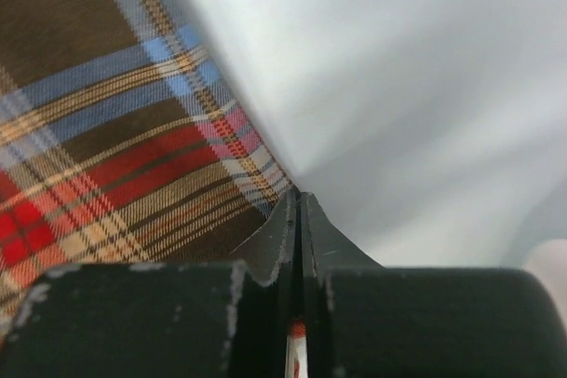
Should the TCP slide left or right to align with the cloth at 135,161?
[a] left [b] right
a
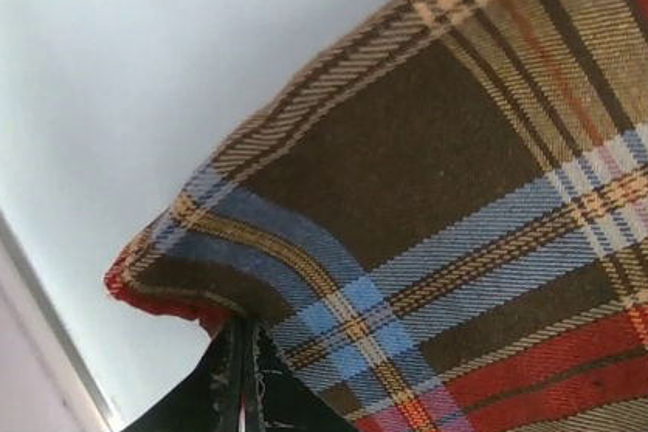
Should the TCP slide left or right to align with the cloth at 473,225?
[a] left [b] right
b
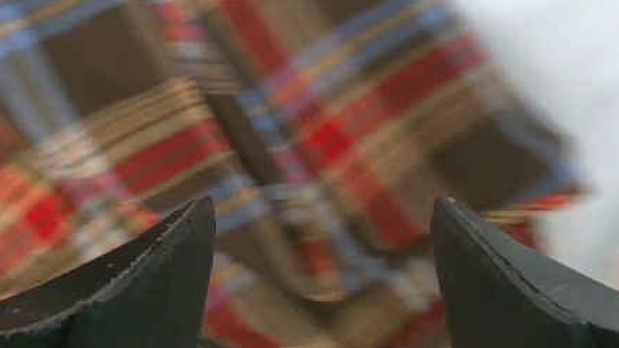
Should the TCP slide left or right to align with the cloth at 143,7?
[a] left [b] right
a
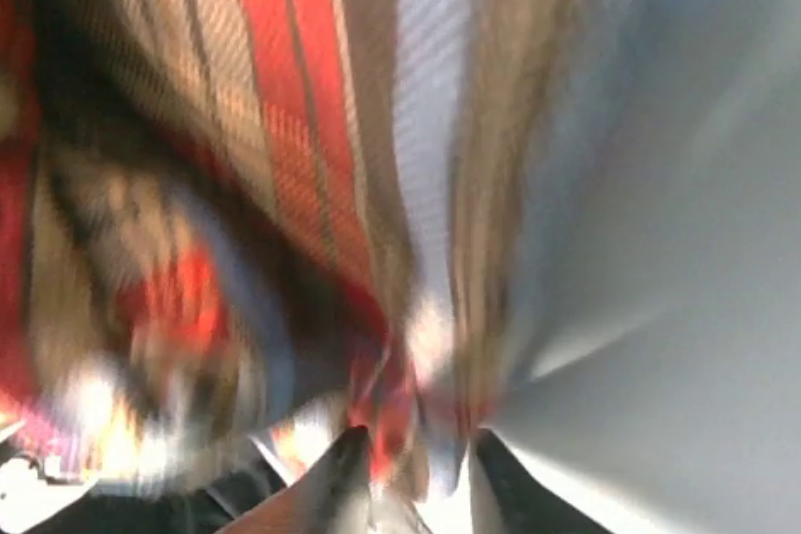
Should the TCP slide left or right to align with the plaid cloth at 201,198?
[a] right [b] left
b
